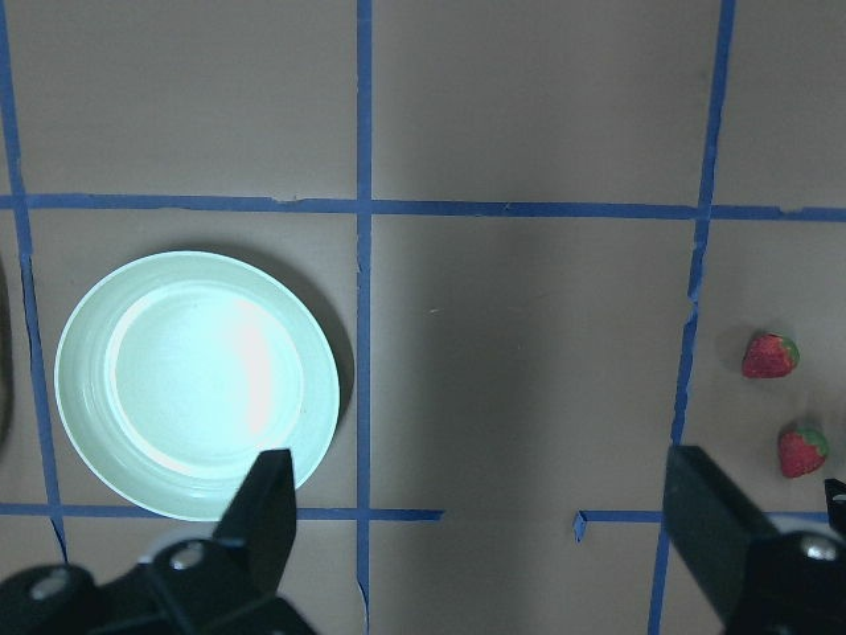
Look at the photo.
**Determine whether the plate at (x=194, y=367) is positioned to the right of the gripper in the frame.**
no

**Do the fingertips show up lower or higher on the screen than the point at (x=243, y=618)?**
higher

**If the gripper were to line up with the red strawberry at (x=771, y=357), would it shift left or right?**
right

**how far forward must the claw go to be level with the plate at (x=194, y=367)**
0.276 m

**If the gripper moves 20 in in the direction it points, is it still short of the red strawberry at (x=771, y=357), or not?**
no

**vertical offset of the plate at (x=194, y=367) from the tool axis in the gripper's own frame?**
0.058 m down

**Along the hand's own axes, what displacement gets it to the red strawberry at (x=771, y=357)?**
0.217 m right, 0.047 m down, 0.271 m forward

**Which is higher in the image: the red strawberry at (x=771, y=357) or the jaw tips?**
the red strawberry at (x=771, y=357)

